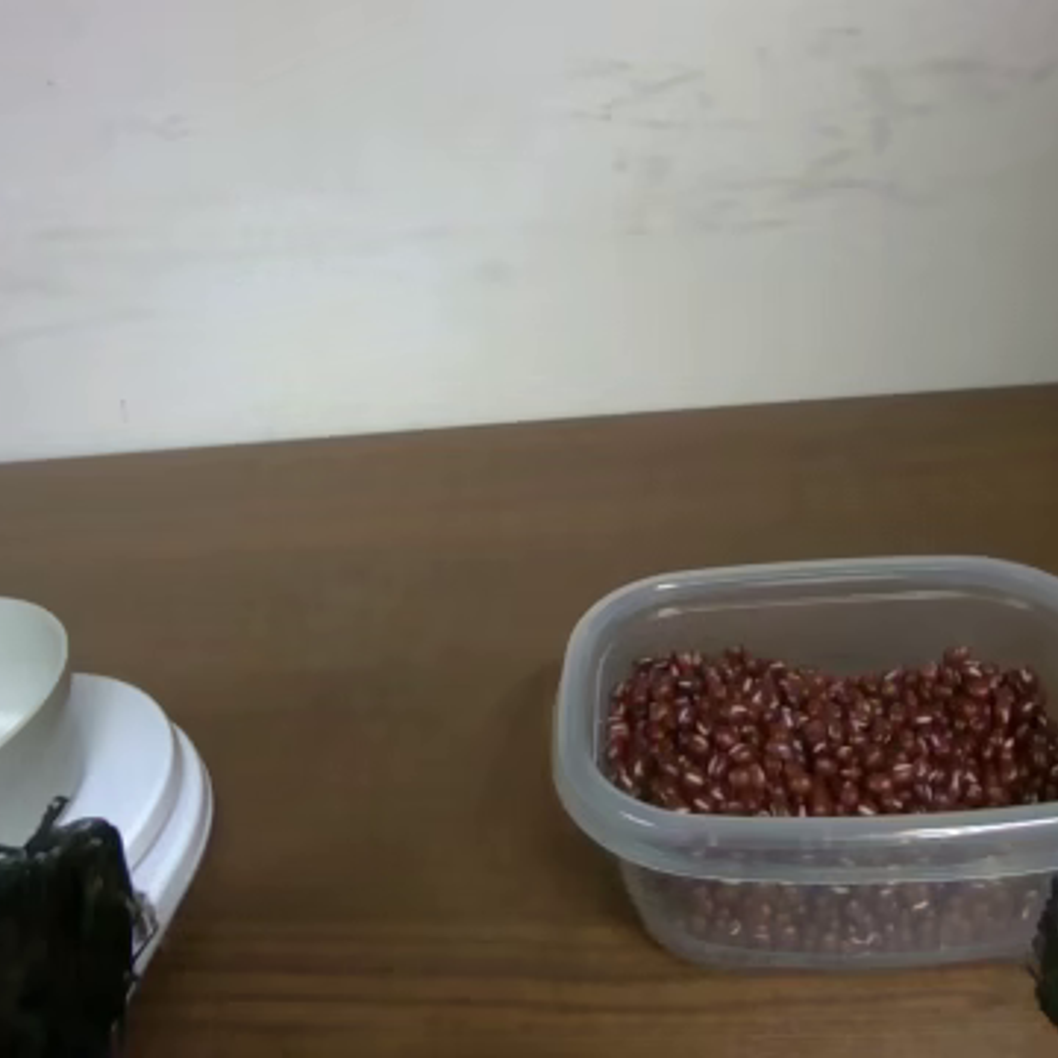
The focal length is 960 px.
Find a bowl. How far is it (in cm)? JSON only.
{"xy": [868, 891], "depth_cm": 23.6}
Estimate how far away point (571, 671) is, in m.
0.278
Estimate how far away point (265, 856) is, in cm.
32.5
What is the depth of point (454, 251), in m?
0.578
